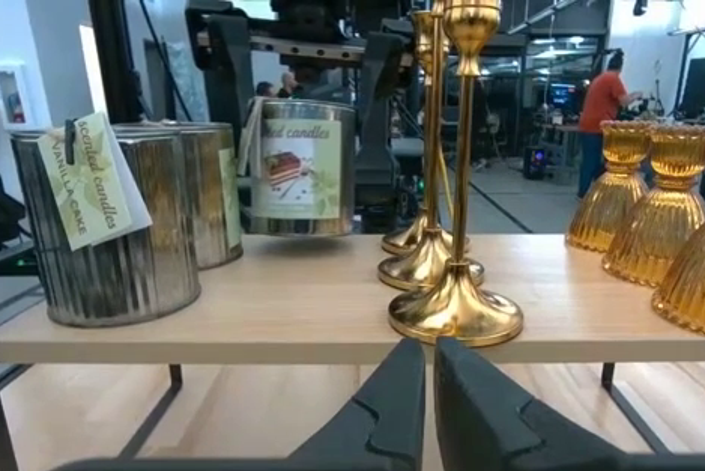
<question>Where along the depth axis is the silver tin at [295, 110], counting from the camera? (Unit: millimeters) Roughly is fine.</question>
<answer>314 millimeters</answer>
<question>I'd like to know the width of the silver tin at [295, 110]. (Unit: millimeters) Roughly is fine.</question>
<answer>63 millimeters</answer>
